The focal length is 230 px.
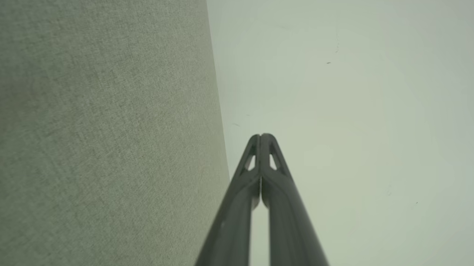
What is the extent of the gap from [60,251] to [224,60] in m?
0.498

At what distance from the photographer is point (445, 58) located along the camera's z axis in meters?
0.424

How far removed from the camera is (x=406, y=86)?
18.25 inches

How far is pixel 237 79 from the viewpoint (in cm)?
56.8

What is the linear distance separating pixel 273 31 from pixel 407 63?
0.305 metres

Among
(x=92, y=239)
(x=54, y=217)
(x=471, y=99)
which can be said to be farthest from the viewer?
(x=471, y=99)

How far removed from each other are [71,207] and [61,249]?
0.089 ft

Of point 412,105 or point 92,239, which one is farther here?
point 412,105

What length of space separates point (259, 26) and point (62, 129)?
0.477 m

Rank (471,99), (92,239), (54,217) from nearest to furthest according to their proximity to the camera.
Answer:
(54,217)
(92,239)
(471,99)

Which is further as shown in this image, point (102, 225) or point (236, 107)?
point (236, 107)

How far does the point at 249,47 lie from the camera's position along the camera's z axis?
1.779ft

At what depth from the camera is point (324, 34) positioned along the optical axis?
476 mm

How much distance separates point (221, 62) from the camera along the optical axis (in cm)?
57.0

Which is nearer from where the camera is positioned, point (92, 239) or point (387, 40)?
point (92, 239)

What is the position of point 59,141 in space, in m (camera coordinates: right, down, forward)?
(-0.114, 0.006, 0.152)

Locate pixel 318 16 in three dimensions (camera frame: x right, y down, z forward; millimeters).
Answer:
(177, -256, 475)

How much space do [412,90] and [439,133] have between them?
0.436 ft

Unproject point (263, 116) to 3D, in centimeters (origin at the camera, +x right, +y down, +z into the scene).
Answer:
(6.7, -4.3, 57.5)

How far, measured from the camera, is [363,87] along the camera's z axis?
0.490 m

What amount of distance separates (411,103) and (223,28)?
1.544 feet

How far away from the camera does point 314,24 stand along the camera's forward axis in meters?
0.476

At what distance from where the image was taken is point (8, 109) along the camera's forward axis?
124mm
